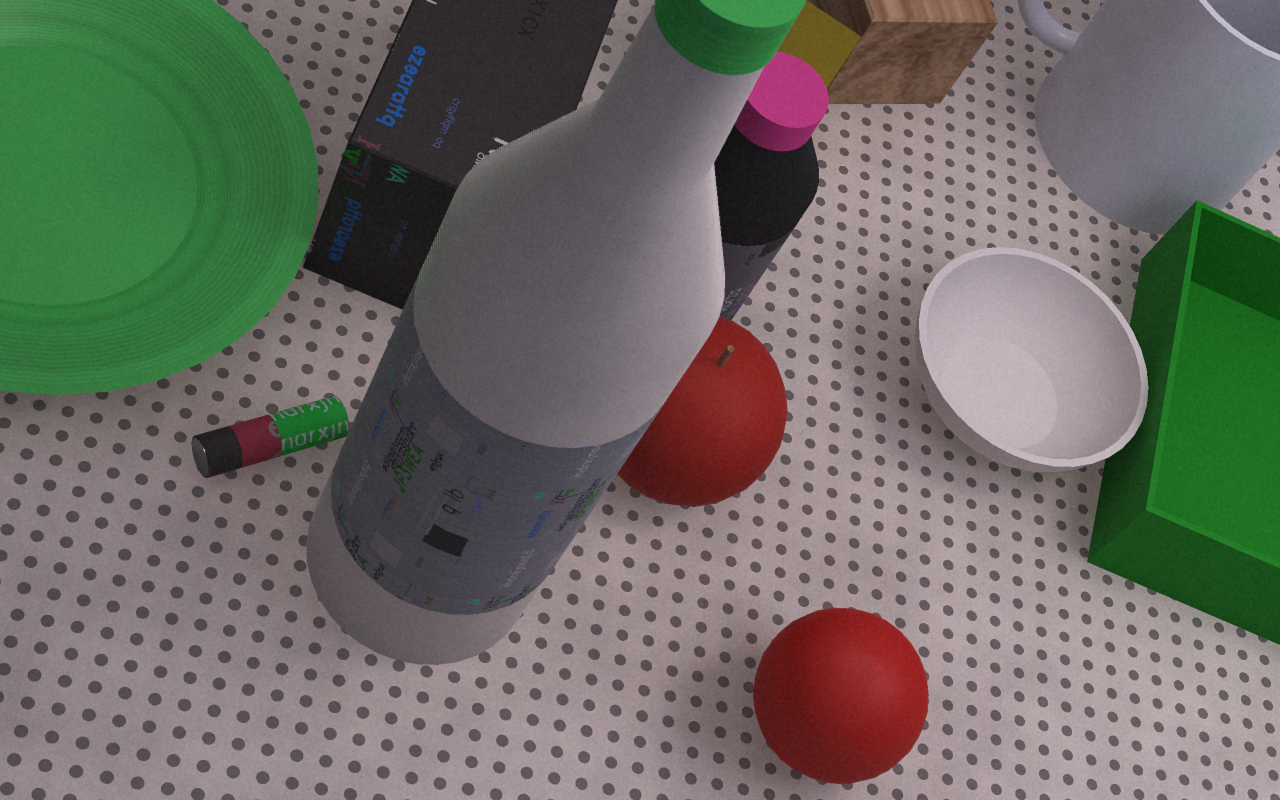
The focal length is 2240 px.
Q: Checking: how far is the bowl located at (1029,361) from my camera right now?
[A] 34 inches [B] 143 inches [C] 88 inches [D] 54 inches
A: A
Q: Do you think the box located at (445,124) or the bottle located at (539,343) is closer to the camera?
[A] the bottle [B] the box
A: A
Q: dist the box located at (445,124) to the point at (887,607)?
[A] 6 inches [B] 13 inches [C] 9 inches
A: C
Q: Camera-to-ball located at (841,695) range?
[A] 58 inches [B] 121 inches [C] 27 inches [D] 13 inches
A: C
